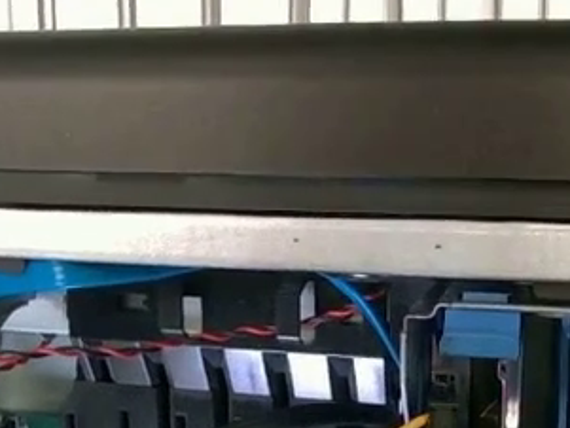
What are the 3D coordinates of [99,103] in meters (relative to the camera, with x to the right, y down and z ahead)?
(-0.037, -0.022, 0.159)

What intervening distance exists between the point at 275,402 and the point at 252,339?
0.081ft

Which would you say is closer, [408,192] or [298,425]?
[408,192]

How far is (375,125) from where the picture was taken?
0.141 metres

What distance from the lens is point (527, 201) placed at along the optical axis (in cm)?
13.4

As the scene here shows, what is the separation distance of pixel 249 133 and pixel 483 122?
45 millimetres

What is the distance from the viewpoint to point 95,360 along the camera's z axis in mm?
251

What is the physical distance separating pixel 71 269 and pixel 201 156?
46mm

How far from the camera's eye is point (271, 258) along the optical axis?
151 mm

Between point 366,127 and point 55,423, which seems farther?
point 55,423

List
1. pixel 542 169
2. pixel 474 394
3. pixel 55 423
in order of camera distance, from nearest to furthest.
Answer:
pixel 542 169 < pixel 474 394 < pixel 55 423

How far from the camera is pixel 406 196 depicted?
14.1 cm

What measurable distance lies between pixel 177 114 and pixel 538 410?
0.111 meters

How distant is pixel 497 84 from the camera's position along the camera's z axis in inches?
5.31

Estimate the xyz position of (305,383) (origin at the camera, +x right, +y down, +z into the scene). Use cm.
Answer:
(0.7, 5.2, 22.8)

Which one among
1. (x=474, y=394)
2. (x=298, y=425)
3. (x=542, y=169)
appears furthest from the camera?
(x=298, y=425)

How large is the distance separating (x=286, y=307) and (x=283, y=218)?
0.231 ft

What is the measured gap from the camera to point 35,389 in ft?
1.207

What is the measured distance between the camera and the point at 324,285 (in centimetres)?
21.5

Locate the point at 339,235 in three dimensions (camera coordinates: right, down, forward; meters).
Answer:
(0.011, 0.004, 0.146)

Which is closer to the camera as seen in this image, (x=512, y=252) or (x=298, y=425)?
(x=512, y=252)

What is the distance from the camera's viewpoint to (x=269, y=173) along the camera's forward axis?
148 millimetres

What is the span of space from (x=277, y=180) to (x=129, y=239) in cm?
3.5
